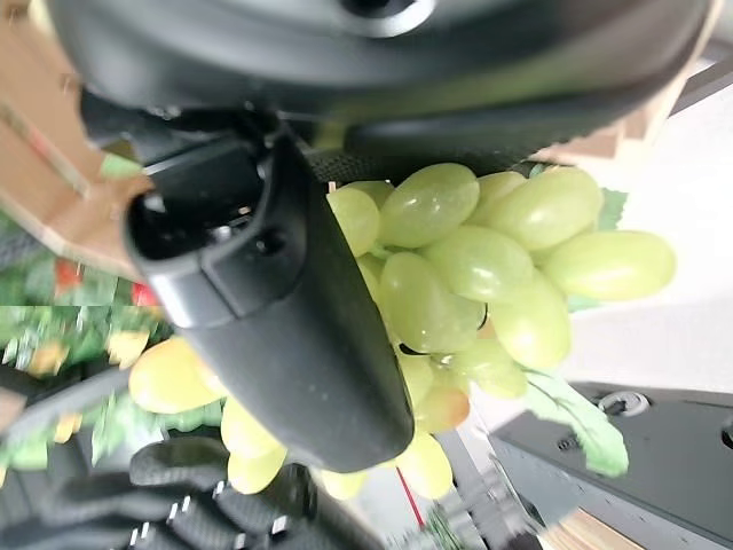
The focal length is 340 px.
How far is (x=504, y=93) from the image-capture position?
0.055 metres

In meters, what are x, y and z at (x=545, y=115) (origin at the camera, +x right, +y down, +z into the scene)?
(0.032, -0.030, 0.062)

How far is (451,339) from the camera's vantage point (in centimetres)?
9.6

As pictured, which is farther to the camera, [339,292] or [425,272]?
[425,272]

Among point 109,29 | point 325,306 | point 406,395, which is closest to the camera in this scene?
point 109,29

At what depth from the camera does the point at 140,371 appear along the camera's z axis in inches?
3.83

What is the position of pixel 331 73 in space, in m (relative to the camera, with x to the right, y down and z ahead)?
(-0.005, -0.029, 0.047)

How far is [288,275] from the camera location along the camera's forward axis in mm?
56

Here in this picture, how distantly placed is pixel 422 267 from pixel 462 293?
1.3 cm

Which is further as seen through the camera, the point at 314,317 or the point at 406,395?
the point at 406,395

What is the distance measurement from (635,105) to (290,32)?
6.1 centimetres

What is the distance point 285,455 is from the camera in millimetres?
113

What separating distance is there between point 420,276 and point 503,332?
0.108 ft

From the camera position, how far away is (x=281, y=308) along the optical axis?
5.7 centimetres

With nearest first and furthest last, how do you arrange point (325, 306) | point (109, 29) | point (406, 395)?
point (109, 29) → point (325, 306) → point (406, 395)

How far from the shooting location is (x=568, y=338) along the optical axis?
4.06 inches

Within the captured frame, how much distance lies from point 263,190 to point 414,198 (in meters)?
0.045

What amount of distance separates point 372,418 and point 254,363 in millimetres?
31

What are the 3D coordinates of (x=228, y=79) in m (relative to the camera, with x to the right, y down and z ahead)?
(-0.019, -0.028, 0.047)

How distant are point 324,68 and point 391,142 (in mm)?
22

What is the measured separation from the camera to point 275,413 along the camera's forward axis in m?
0.068

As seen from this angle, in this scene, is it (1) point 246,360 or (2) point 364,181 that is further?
(2) point 364,181

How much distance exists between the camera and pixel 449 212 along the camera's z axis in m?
0.090
